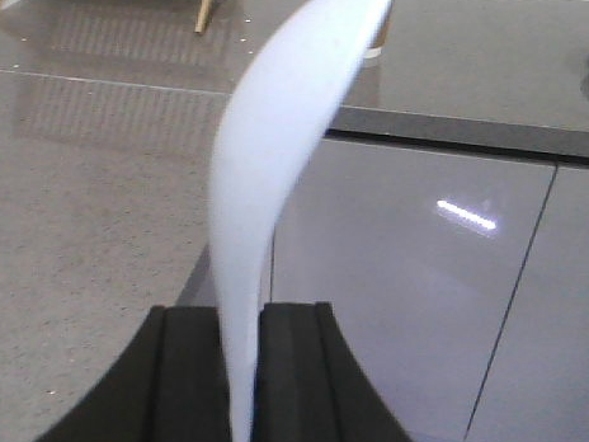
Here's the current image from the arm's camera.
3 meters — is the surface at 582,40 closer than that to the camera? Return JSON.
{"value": true}

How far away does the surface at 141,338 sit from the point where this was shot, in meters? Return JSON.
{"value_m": 0.104}

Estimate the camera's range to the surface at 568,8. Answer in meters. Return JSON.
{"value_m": 1.292}

